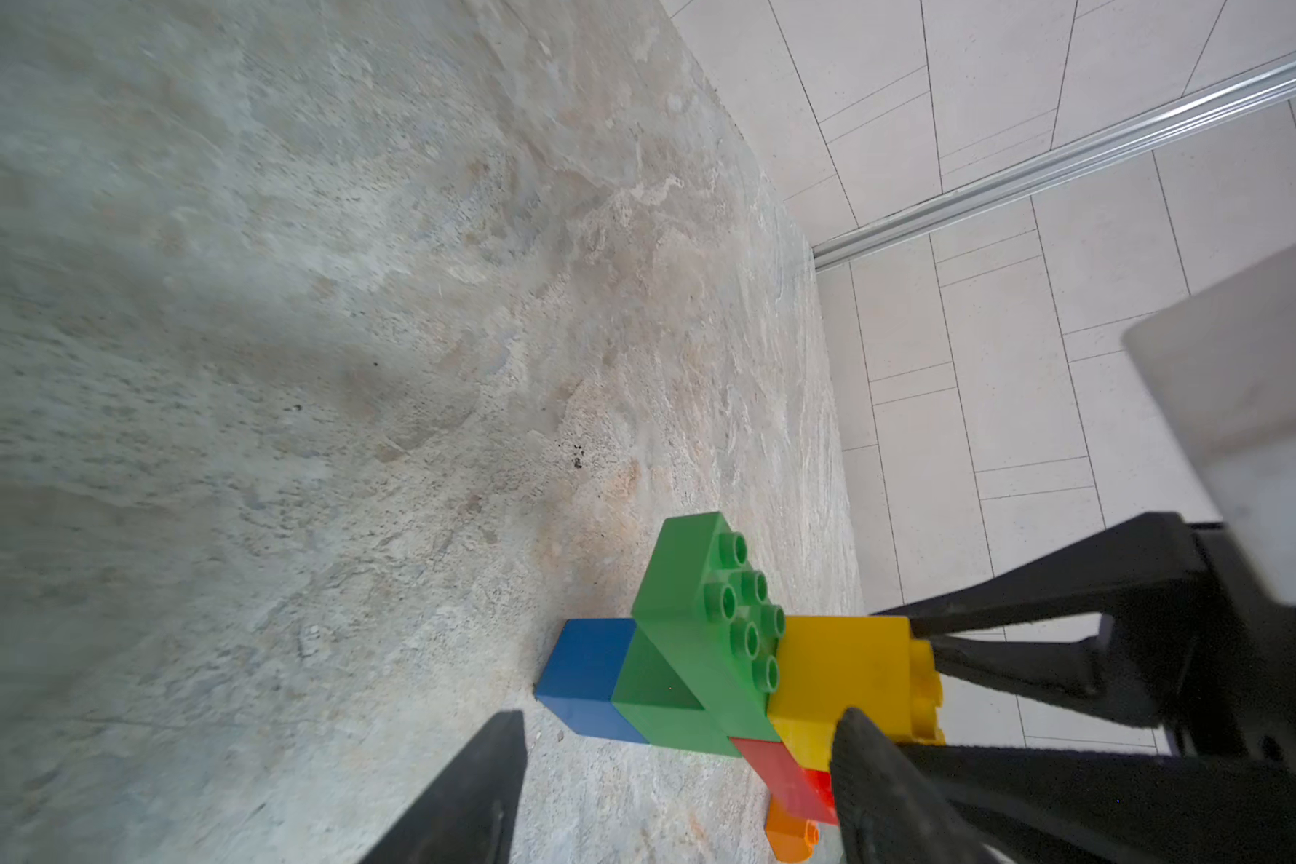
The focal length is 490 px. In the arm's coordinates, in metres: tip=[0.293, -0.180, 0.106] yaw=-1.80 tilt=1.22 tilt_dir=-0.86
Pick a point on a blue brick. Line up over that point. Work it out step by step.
Blue brick: pixel (590, 672)
Where the gripper would land: (401, 708)
Offset right in the image: about 0.053 m
Offset up in the image: about 0.008 m
Image right, in the arm's axes = (cos(yaw), sin(yaw)) = (cos(-1.80), sin(-1.80)) = (-0.227, -0.974)
Image up, in the arm's axes = (-sin(yaw), cos(yaw)) = (0.974, -0.227)
Move = offset right * image right + offset up * image up = 0.053 * (-0.227, -0.974) + 0.008 * (0.974, -0.227) = (-0.004, -0.053) m
Target = tip + move = (0.293, -0.180) + (-0.004, -0.053) = (0.289, -0.233) m
Length of the move = sqrt((-0.004)^2 + (-0.053)^2) = 0.053 m
Lined up before the move (within 0.02 m)? 0.053 >= 0.02, so no
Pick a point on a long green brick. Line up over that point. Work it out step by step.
Long green brick: pixel (706, 595)
Where the gripper would land: (401, 708)
Offset right in the image: about 0.014 m
Offset up in the image: about 0.024 m
Image right, in the arm's axes = (cos(yaw), sin(yaw)) = (cos(-1.80), sin(-1.80)) = (-0.227, -0.974)
Image up, in the arm's axes = (-sin(yaw), cos(yaw)) = (0.974, -0.227)
Move = offset right * image right + offset up * image up = 0.014 * (-0.227, -0.974) + 0.024 * (0.974, -0.227) = (0.020, -0.019) m
Target = tip + move = (0.293, -0.180) + (0.020, -0.019) = (0.313, -0.199) m
Length of the move = sqrt(0.020^2 + (-0.019)^2) = 0.028 m
Lined up before the move (within 0.02 m)? 0.028 >= 0.02, so no
